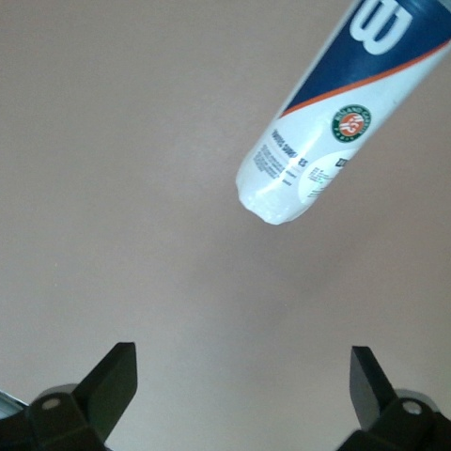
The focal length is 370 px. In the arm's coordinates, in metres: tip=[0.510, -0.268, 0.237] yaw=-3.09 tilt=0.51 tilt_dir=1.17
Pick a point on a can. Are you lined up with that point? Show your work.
Can: pixel (386, 44)
Spot straight below the gripper: (302, 199)
Error right in the image: about 0.050 m
Error up in the image: about 0.120 m
Image right, in the arm's axes = (cos(yaw), sin(yaw)) = (cos(-3.09), sin(-3.09)) = (-0.999, -0.052)
Image up, in the arm's axes = (-sin(yaw), cos(yaw)) = (0.052, -0.999)
Move = error right * image right + error up * image up = 0.050 * (-0.999, -0.052) + 0.120 * (0.052, -0.999) = (-0.044, -0.122) m
Target = tip + move = (0.510, -0.268) + (-0.044, -0.122) = (0.466, -0.390) m
Length of the move = sqrt((-0.044)^2 + (-0.122)^2) = 0.130 m
Lined up (within 0.02 m)? 0.130 >= 0.02, so no
